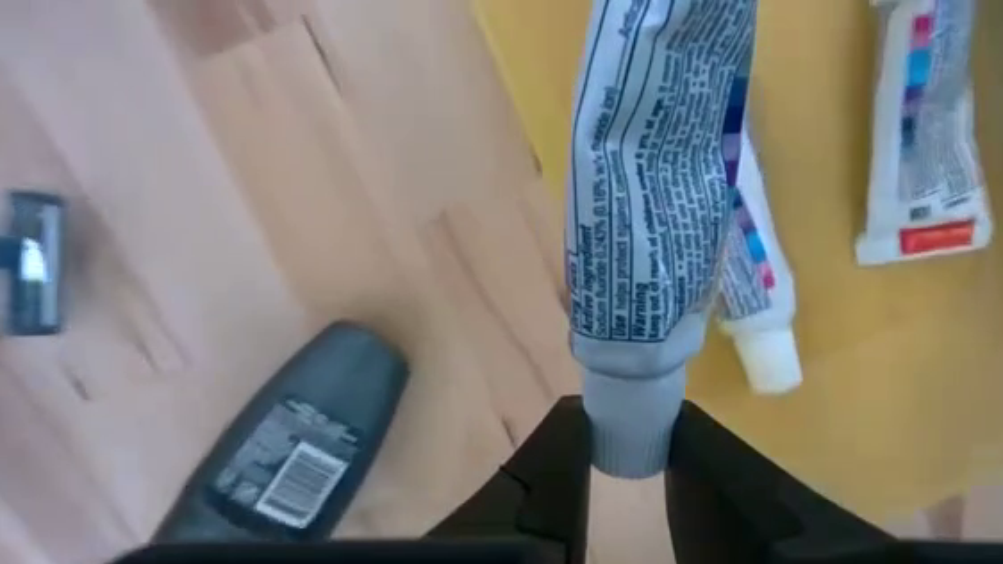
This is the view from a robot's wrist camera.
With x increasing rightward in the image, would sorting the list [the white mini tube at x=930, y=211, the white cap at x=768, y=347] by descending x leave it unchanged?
yes
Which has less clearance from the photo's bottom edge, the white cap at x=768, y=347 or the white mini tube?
the white cap
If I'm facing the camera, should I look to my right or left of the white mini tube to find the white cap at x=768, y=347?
right
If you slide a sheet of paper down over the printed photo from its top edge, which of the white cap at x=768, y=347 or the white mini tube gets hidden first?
the white mini tube
